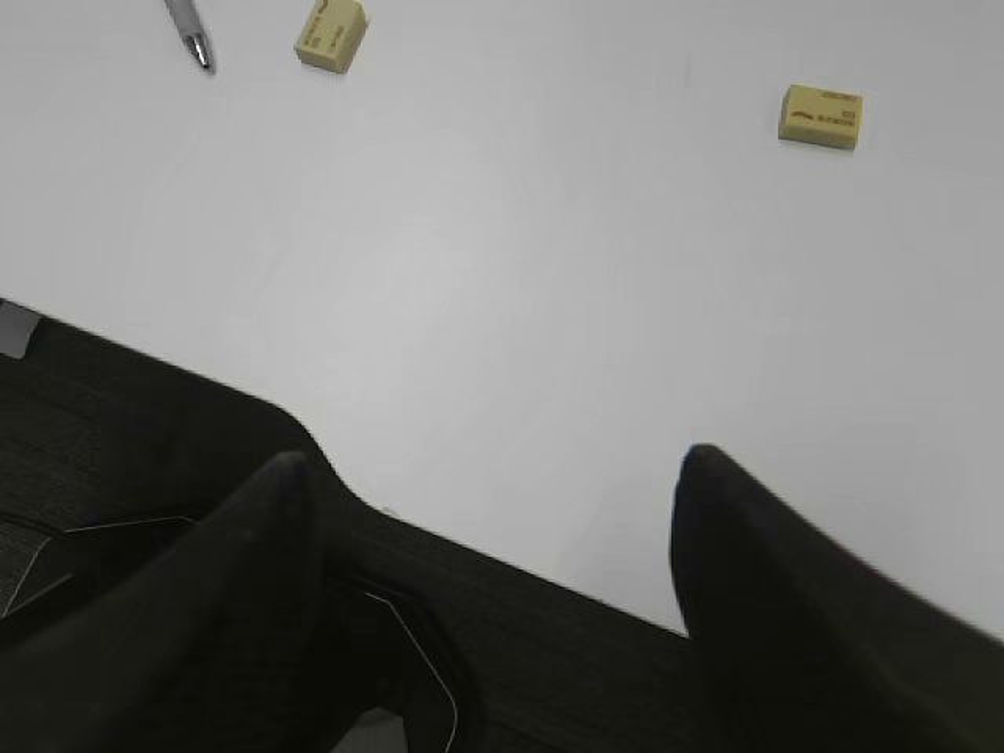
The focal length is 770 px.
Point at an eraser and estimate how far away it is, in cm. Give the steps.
Location: (818, 116)
Edges: (784, 110), (859, 123)
Span in the image = √((859 − 784)² + (123 − 110)²) = 76 px
Actual span ≈ 3.2 cm
Distance = focal length × actual span / span in the image = 770 × 3.2 / 76 = 32.4 cm
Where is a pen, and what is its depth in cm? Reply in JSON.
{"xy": [185, 27], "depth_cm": 36.0}
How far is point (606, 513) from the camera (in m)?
0.30
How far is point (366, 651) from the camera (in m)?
0.83
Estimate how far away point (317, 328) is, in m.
0.33
